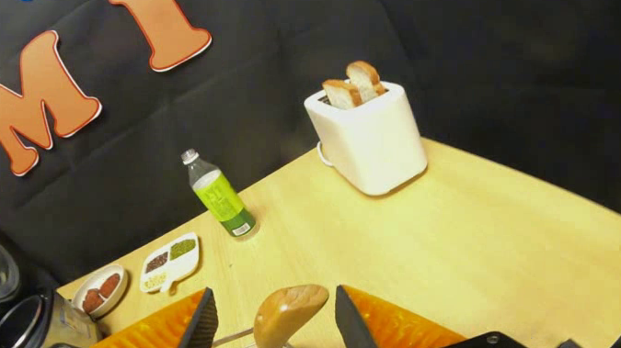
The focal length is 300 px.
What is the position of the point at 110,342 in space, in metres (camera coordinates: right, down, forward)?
(-0.075, 0.079, 0.077)

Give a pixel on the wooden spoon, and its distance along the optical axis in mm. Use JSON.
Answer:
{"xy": [280, 334], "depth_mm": 118}

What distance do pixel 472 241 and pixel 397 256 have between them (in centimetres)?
9.3

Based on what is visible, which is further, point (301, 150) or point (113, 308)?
point (301, 150)

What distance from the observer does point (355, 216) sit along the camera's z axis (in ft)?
1.43

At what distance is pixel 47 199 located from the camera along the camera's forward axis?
558mm

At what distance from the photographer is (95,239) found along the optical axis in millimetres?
655

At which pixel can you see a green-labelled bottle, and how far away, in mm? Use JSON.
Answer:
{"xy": [220, 195], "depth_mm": 466}

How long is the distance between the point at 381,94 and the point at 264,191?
14.78 inches

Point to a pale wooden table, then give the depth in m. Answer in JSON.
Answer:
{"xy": [487, 229], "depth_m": 0.292}

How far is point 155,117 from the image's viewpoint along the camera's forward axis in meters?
0.60

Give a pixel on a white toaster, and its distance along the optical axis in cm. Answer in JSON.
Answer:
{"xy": [367, 137], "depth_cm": 37.4}

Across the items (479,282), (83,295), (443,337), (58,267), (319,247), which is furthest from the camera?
(58,267)

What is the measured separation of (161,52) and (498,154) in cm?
90.3

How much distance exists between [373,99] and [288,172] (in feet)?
1.19

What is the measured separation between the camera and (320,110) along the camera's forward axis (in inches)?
16.88

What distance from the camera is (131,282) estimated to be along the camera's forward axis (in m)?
0.53

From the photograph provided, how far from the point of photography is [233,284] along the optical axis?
414 millimetres

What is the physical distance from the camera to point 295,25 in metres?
0.63

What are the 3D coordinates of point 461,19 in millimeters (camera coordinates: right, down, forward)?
(362, -388, 515)

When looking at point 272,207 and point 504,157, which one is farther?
point 504,157
